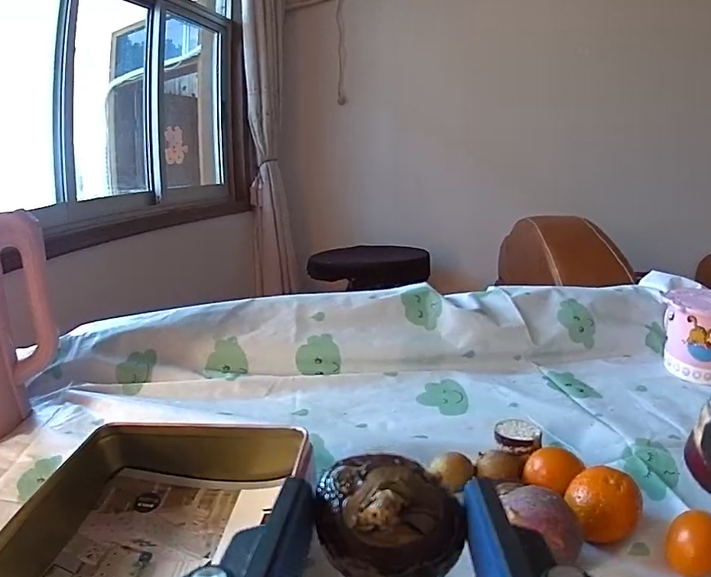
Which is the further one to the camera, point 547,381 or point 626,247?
point 626,247

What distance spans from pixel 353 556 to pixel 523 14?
2.829m

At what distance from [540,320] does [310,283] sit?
220.3 cm

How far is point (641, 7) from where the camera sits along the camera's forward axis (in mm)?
2012

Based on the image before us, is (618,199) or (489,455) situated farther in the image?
(618,199)

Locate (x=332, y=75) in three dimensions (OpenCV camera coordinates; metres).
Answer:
(-0.144, -1.247, 2.517)

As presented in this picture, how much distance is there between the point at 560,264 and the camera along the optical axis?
133.1cm

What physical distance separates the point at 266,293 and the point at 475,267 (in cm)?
115.7

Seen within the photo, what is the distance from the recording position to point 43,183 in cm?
124.7

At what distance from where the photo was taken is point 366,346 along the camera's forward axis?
1.501ft

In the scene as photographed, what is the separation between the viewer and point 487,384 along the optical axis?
1.329ft

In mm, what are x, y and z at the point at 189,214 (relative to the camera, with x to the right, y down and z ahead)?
(-710, -336, 1908)

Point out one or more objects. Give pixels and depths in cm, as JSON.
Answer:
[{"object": "dark fruit", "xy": [391, 522], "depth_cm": 9.6}, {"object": "tin", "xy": [19, 560], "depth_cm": 16.6}]

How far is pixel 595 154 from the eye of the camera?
227.6cm

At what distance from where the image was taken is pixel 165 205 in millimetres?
1835

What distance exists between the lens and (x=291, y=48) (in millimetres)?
2527

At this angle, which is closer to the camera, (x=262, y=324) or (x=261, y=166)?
(x=262, y=324)

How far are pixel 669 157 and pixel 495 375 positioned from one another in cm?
253.9
